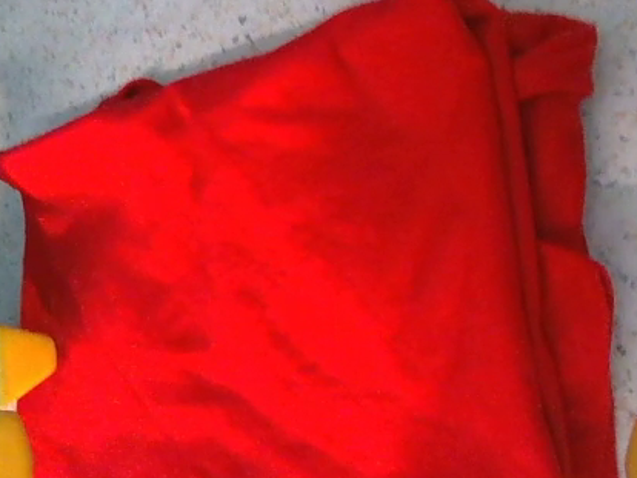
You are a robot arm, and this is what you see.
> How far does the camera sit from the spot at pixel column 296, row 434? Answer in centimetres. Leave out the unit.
21.0
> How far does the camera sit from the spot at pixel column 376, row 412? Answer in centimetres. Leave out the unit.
19.7
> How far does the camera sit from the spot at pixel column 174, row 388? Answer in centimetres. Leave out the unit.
23.3
